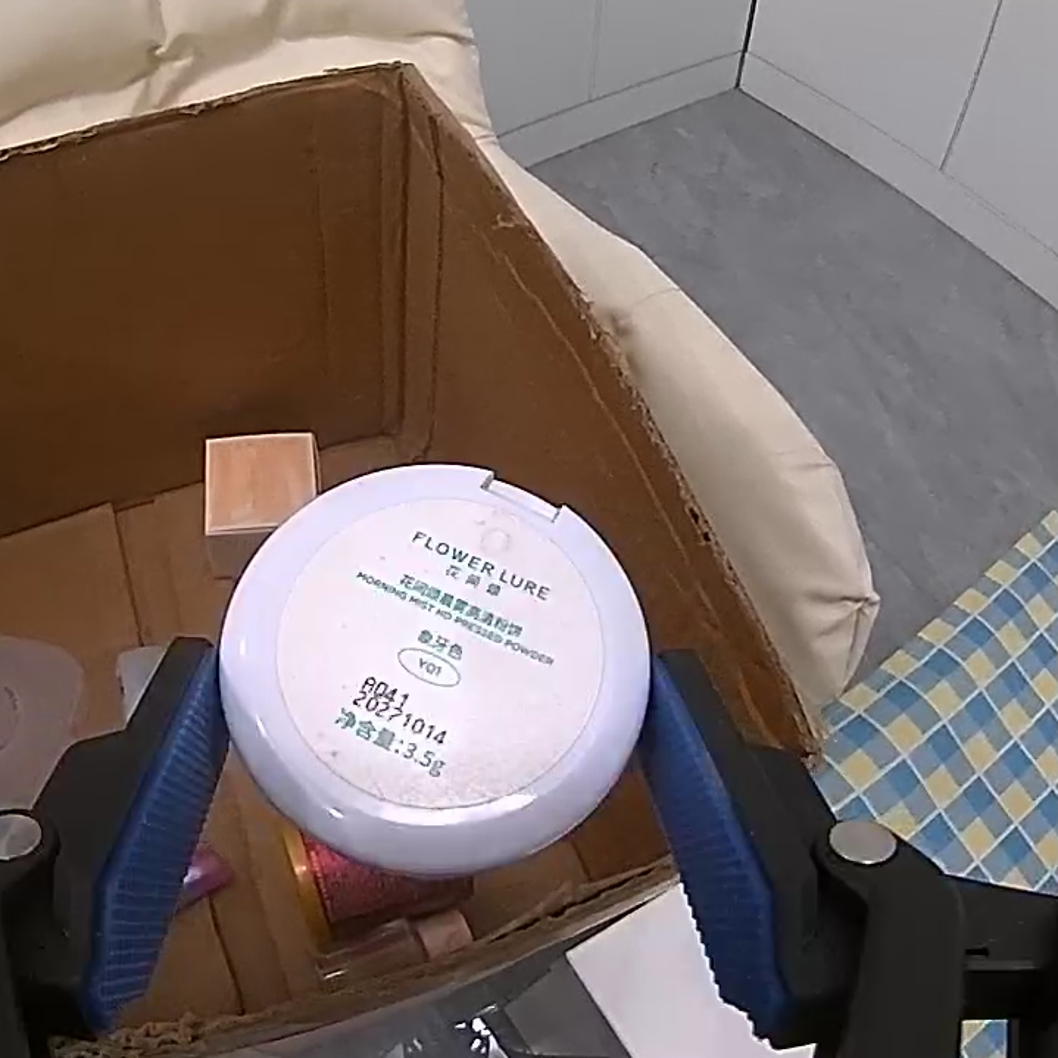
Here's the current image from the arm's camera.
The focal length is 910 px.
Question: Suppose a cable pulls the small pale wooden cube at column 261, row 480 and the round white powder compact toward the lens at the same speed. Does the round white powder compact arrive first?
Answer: yes

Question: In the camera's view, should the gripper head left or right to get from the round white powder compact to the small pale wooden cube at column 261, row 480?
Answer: left

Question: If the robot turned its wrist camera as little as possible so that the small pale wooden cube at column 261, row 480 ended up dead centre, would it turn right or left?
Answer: left

